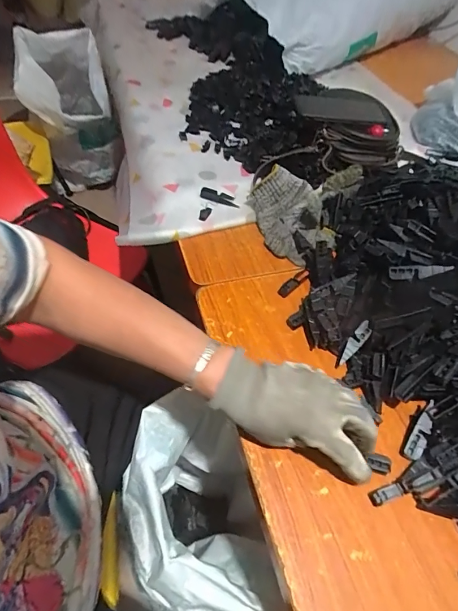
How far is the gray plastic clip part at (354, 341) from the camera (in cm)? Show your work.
Edge pixels: (369, 325), (336, 364)
Real size ~ 6.0 cm
Size in the image = sqrt((369 - 336)**2 + (364 - 325)**2) = 51 px
Focal length ~ 390 px
Depth = focal length * real size / size in the image = 390 * 6.0 / 51 = 45.9 cm
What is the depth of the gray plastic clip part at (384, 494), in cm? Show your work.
Edge pixels: (370, 501), (402, 486)
Real size ~ 3.4 cm
Size in the image = sqrt((402 - 370)**2 + (501 - 486)**2) = 35 px
Depth = focal length * real size / size in the image = 390 * 3.4 / 35 = 37.9 cm
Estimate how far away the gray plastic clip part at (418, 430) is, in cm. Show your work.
Edge pixels: (433, 400), (410, 460)
Real size ~ 6.8 cm
Size in the image = sqrt((433 - 410)**2 + (460 - 400)**2) = 64 px
Depth = focal length * real size / size in the image = 390 * 6.8 / 64 = 41.4 cm
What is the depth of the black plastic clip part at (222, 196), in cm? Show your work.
Edge pixels: (200, 193), (239, 206)
Real size ~ 6.6 cm
Size in the image = sqrt((239 - 200)**2 + (206 - 193)**2) = 41 px
Depth = focal length * real size / size in the image = 390 * 6.6 / 41 = 62.8 cm
